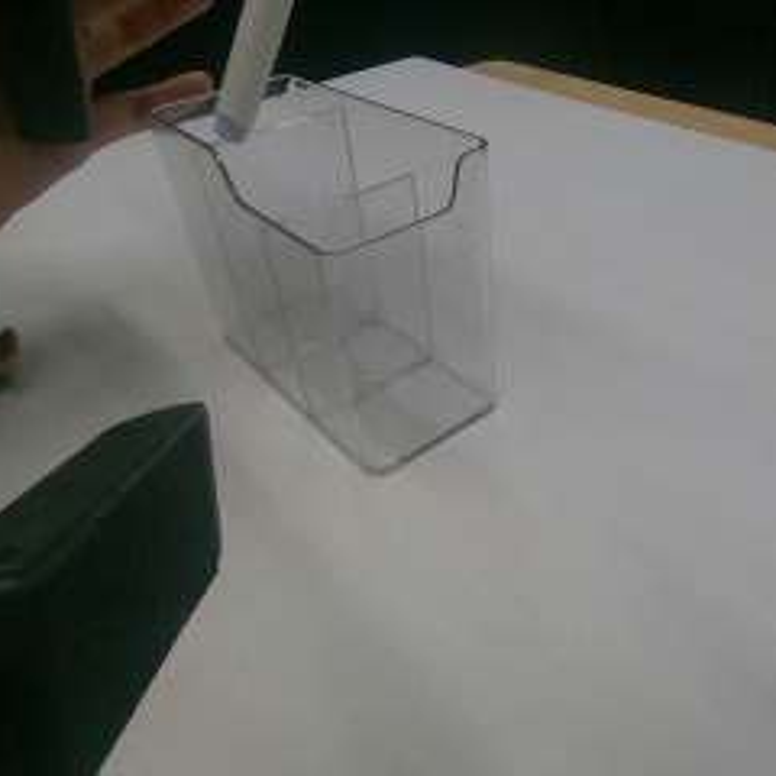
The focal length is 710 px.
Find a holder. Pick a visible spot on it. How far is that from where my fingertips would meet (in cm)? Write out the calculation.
Where the fingertips would meet: at (504, 428), depth ≈ 11.2 cm
Holder: at (328, 276), depth ≈ 19.1 cm
Ahead = object depth - fingertip depth = 19.1 - 11.2 = 7.9 cm
Right of the fingertips ≈ -4.1 cm
Down from the fingertips ≈ -3.7 cm
Distance = sqrt(ahead^2 + right^2 + down^2) = sqrt(7.9^2 + (-4.1)^2 + (-3.7)^2) = 9.6 cm
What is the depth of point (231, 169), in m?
0.25
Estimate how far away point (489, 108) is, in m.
0.56
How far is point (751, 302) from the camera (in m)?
0.32
